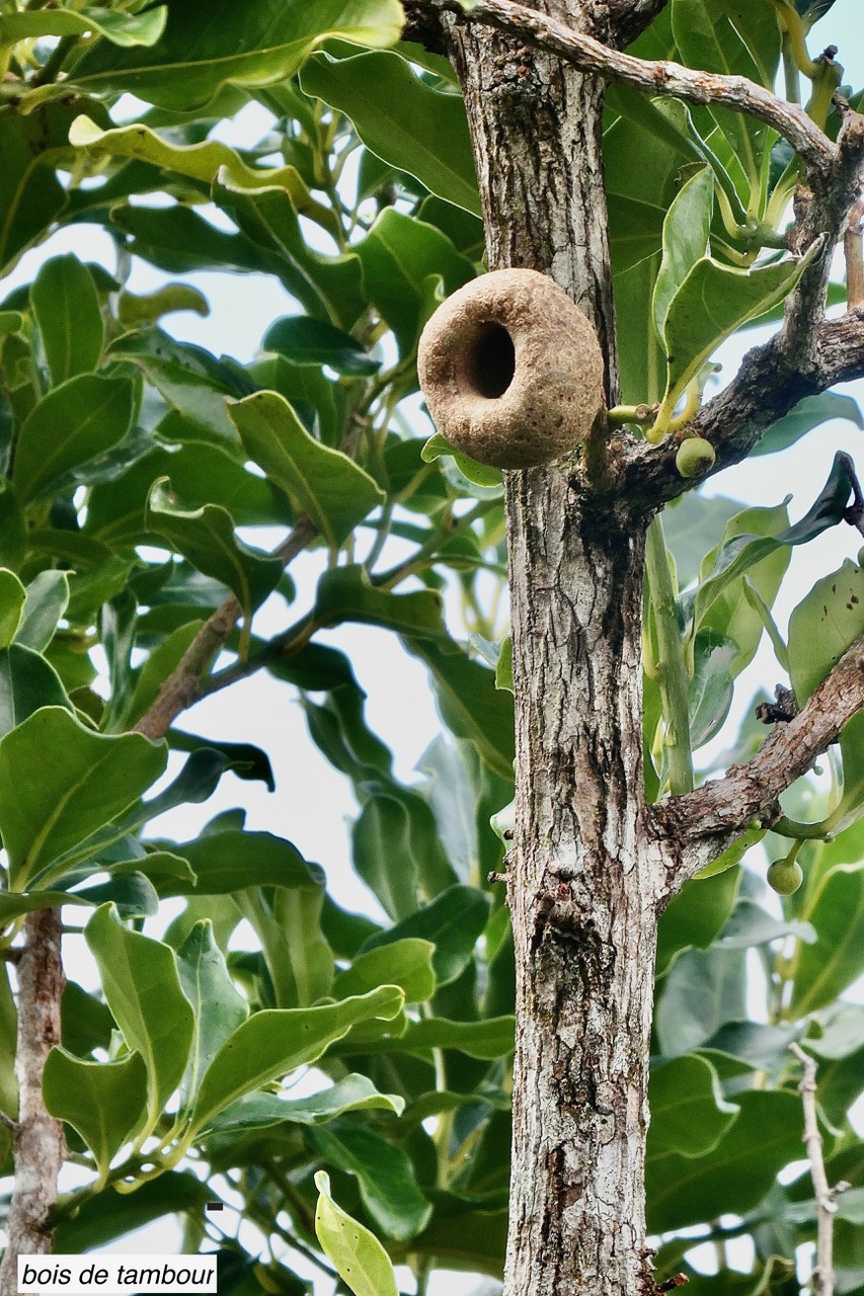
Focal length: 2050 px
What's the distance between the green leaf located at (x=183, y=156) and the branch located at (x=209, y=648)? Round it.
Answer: Estimated: 16 centimetres.
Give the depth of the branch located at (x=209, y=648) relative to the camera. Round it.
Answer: I'd estimate 68 centimetres.
